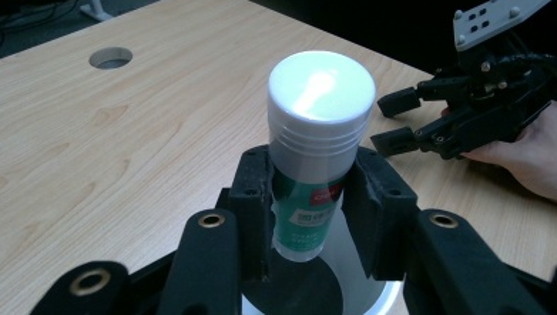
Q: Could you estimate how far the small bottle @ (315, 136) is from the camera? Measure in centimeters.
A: About 7.5 cm
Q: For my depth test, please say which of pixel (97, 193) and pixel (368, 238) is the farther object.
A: Pixel (97, 193)
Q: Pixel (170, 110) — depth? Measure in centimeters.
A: About 32.5 cm
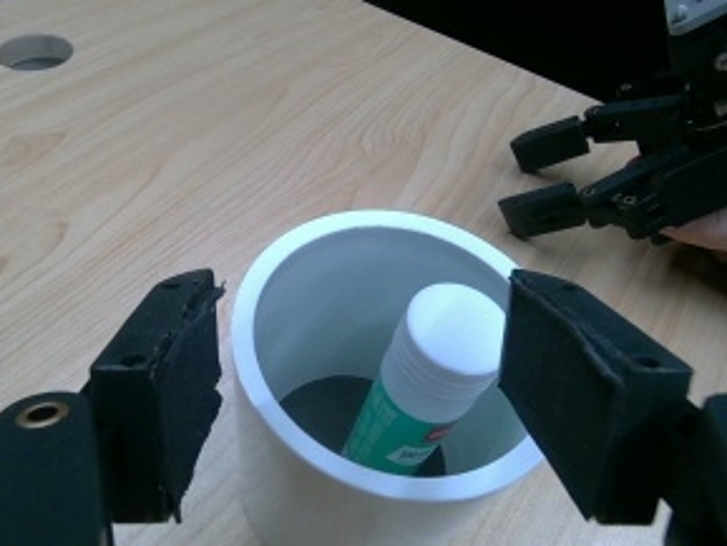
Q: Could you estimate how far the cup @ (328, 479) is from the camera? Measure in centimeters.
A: About 11.4 cm
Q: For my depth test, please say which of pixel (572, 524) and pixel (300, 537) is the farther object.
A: Pixel (572, 524)
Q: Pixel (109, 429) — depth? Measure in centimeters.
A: About 6.8 cm
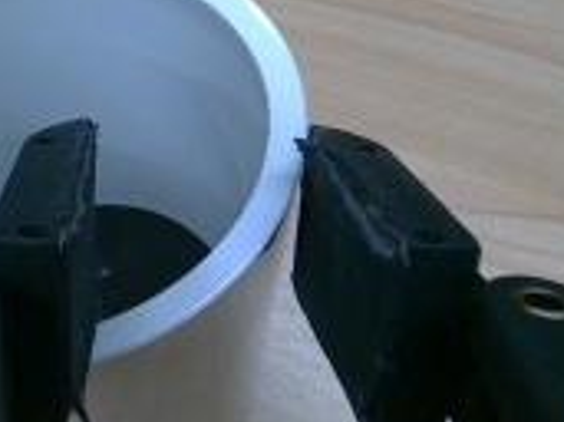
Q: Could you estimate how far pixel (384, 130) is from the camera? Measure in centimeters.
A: About 23.0 cm
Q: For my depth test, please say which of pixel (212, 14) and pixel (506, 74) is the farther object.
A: Pixel (506, 74)
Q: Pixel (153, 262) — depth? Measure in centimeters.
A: About 18.6 cm
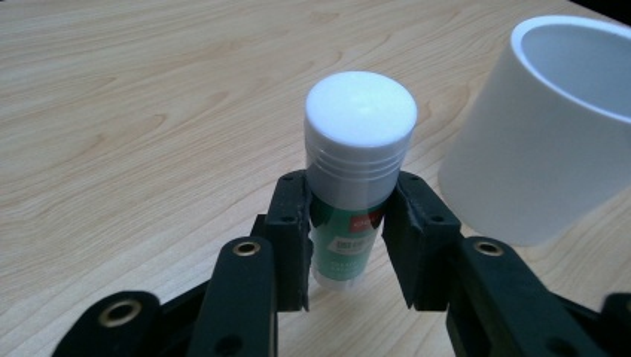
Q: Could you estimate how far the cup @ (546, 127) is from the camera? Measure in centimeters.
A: About 13.4 cm
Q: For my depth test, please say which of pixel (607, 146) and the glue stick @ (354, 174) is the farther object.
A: Pixel (607, 146)
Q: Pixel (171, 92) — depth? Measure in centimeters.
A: About 25.3 cm
